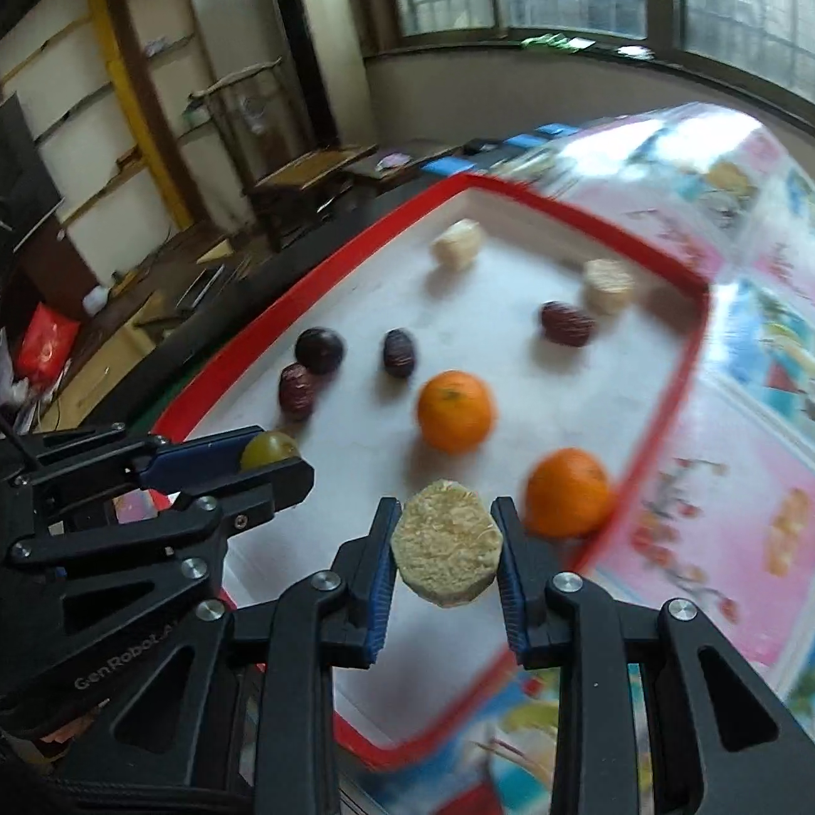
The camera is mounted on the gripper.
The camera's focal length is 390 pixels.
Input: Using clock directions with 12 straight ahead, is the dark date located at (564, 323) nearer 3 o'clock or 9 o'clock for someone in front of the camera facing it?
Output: 9 o'clock
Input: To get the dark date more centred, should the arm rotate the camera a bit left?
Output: no
